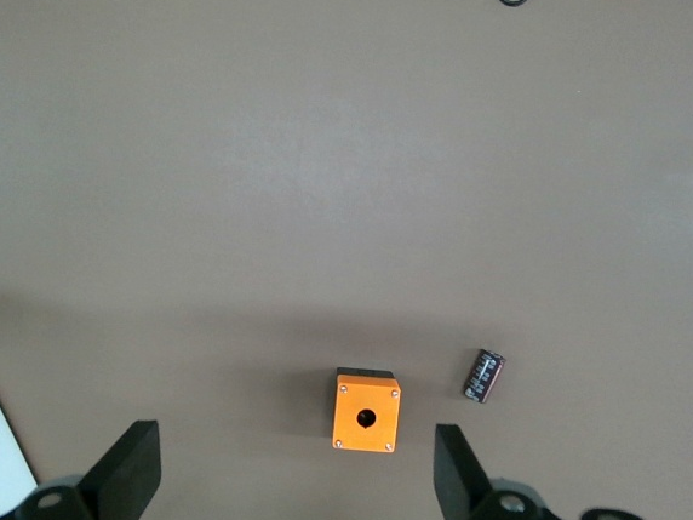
Along the viewing direction, how far away is the spot at (x=205, y=301), in cm? Round it. Answer: 58cm
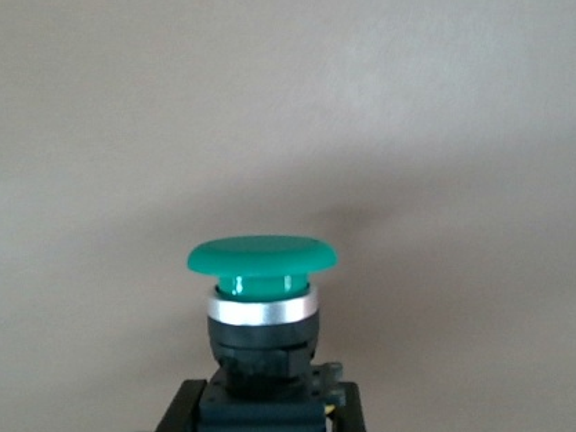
Along the viewing direction, how far away is the spot at (x=492, y=406), in cm? Round it. Answer: 30cm
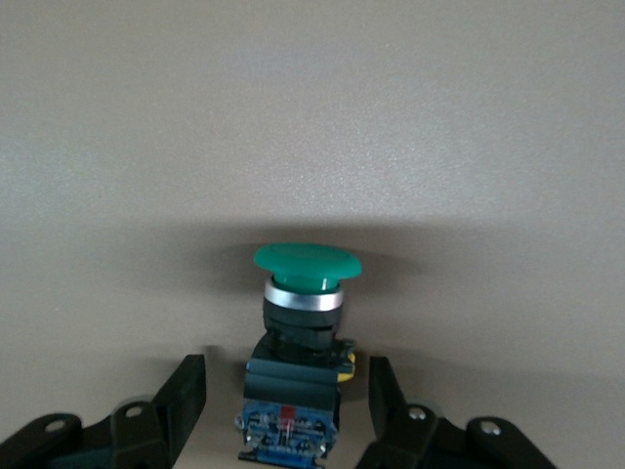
Along the viewing direction, how far away is the spot at (x=337, y=94), in cm? Round it. Answer: 15cm
